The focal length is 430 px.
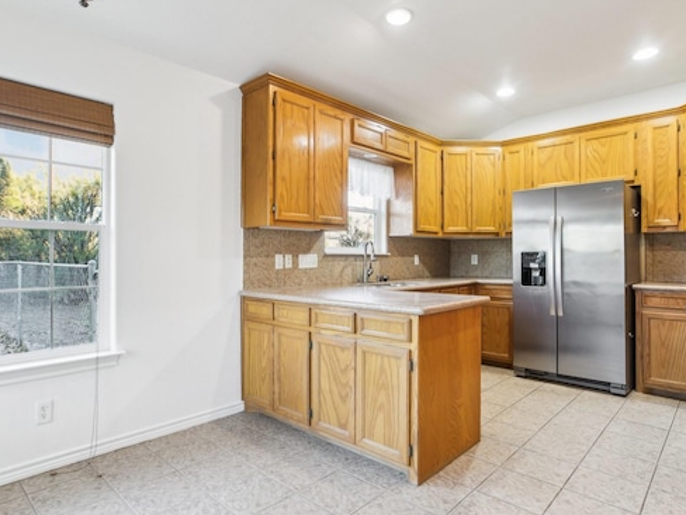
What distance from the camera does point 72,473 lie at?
2216 mm

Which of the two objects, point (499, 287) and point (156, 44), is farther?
point (499, 287)

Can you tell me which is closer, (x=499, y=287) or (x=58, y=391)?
(x=58, y=391)

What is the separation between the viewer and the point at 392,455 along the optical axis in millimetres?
2181

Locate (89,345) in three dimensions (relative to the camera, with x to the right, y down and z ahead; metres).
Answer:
(-1.51, 0.52, 2.50)

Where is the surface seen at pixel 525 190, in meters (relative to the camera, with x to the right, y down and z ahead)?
(1.72, -0.63, 4.11)

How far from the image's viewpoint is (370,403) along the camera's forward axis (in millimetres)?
2299

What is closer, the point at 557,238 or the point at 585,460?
the point at 585,460

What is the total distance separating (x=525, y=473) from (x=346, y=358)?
1.10 meters

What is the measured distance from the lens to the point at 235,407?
10.2 feet

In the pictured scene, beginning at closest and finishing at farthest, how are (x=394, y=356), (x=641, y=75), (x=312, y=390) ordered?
(x=394, y=356), (x=312, y=390), (x=641, y=75)

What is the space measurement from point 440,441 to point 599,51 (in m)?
3.03

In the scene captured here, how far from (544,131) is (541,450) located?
3375mm

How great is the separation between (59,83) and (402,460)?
2.72m

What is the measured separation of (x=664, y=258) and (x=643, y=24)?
82.4 inches

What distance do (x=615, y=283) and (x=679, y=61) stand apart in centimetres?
179

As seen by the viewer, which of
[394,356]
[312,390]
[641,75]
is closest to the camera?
[394,356]

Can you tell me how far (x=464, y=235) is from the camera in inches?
186

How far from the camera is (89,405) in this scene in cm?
241

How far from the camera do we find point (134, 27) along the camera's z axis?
247cm

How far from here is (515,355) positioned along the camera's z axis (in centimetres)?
410

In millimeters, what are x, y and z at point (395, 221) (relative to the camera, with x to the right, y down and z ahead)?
(534, -363, 4404)

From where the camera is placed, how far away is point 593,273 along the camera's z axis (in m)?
3.63
